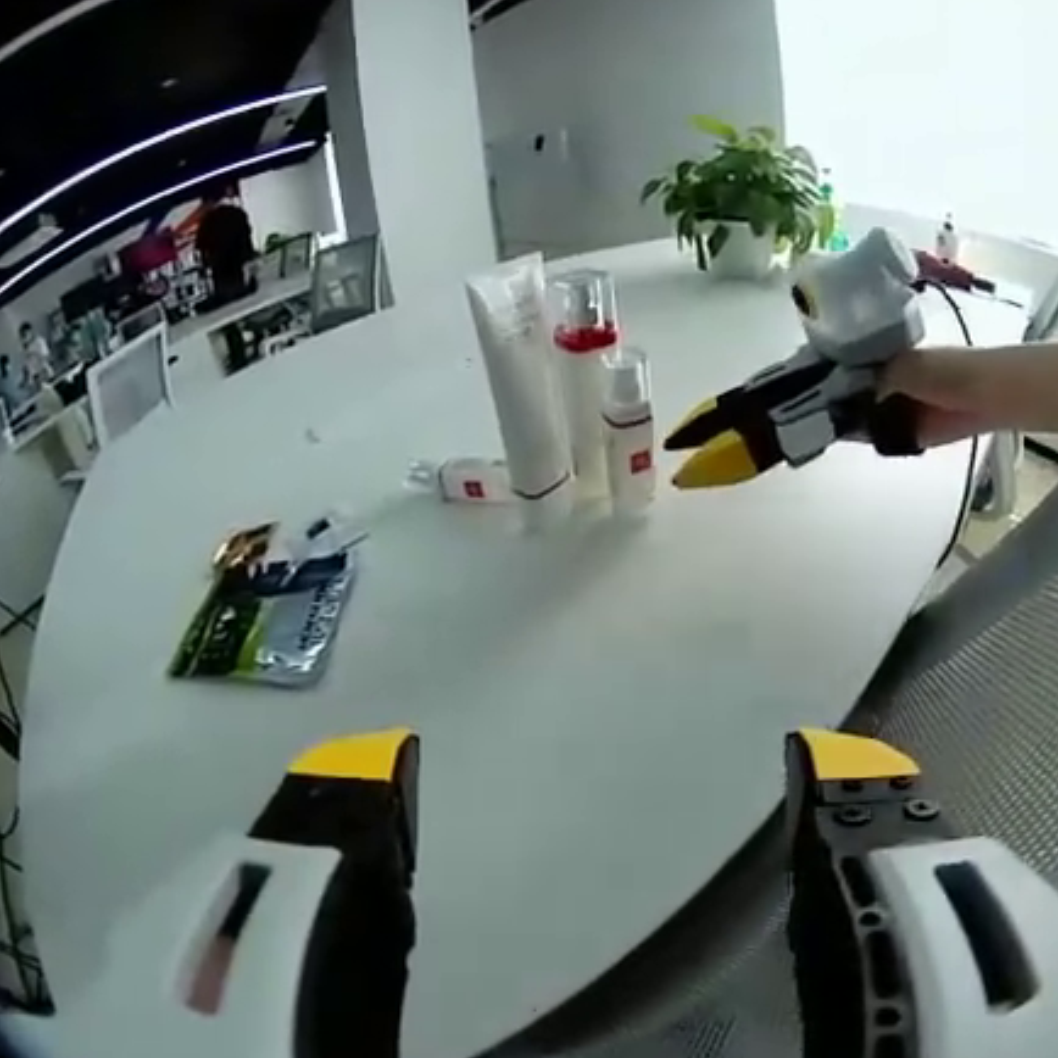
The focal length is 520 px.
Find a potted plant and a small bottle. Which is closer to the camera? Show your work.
Potted plant: pixel (749, 201), depth ~ 82.7 cm
Small bottle: pixel (630, 413), depth ~ 31.4 cm
Depths: 31.4 < 82.7
Answer: small bottle
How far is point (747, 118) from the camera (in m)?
1.965
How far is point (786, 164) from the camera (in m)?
0.830
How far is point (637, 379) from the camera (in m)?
0.308
